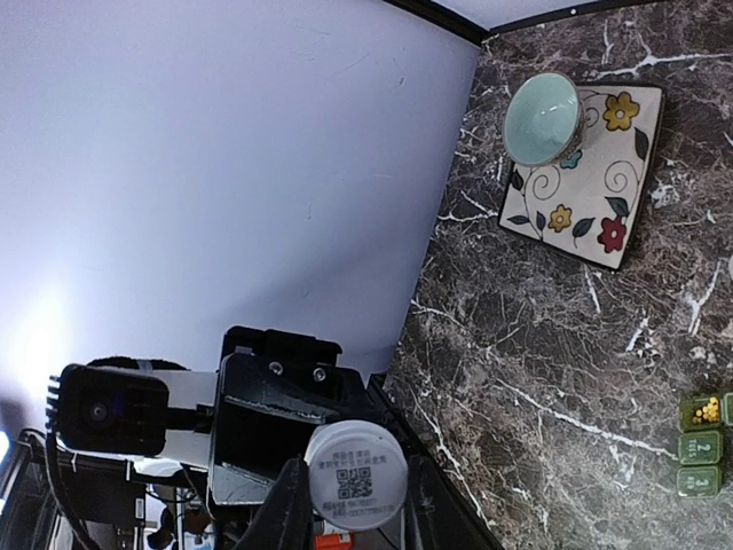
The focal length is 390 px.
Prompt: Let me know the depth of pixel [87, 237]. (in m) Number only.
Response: 0.544

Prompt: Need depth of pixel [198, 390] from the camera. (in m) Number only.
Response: 0.178

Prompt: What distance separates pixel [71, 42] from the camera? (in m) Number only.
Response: 0.436

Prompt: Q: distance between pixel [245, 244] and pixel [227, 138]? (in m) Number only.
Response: 0.180

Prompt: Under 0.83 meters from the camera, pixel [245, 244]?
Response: Yes.

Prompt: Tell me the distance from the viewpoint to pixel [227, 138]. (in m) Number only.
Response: 0.579

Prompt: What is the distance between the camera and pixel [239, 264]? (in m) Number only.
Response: 0.649

